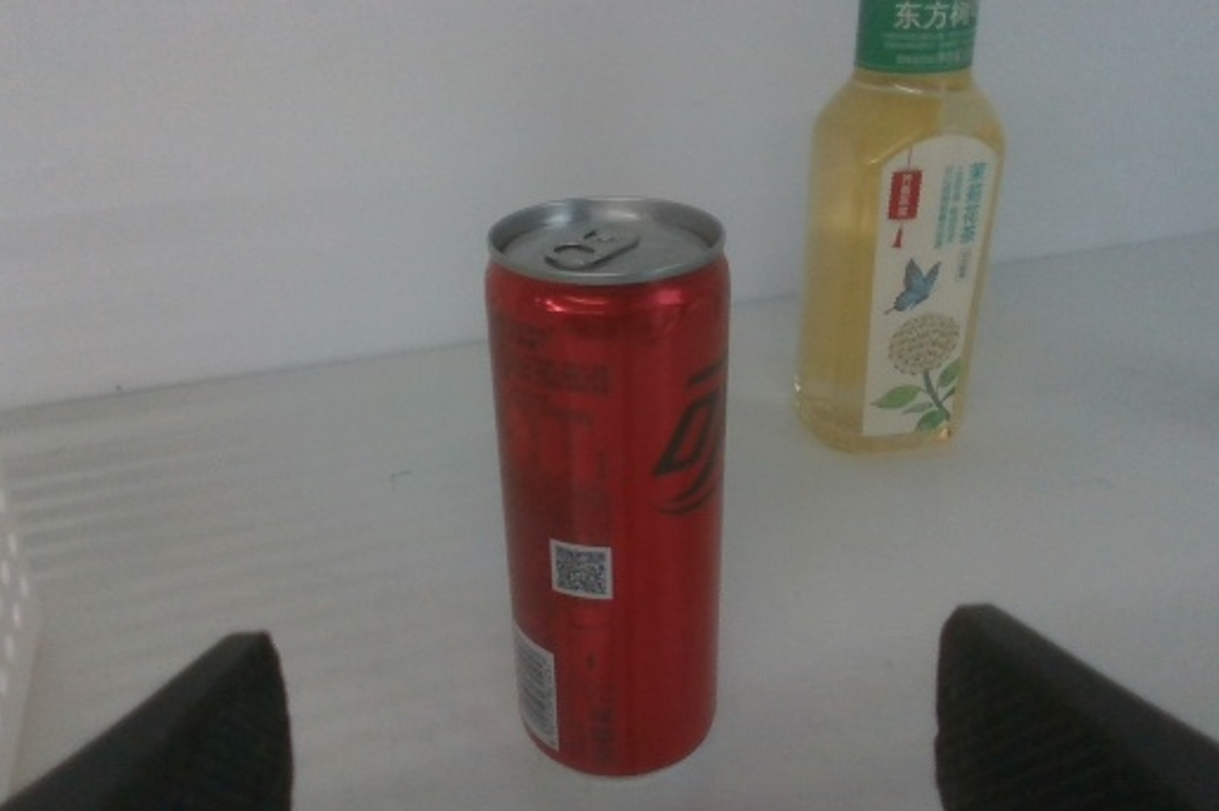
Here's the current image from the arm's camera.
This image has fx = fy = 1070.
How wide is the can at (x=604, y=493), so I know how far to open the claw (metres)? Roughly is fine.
approximately 0.05m

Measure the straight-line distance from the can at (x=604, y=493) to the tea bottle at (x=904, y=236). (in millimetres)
approximately 208mm

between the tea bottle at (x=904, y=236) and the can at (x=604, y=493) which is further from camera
the tea bottle

